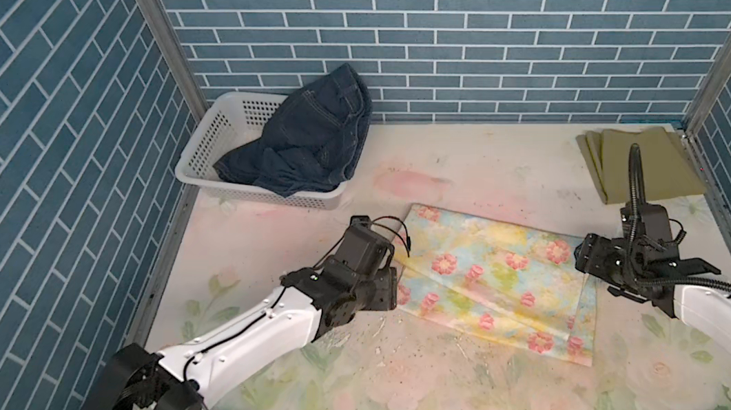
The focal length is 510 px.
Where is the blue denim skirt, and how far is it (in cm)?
(317, 135), 116.5 cm
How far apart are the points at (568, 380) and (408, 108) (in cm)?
70.5
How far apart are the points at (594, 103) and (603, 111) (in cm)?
4.3
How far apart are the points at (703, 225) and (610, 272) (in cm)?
39.4
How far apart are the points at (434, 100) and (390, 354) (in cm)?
60.7
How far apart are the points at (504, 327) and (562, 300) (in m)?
0.123
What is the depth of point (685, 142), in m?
1.248
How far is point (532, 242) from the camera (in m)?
0.999
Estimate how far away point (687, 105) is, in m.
1.252
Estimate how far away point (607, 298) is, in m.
0.952
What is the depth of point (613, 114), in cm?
127.4
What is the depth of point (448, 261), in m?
0.981
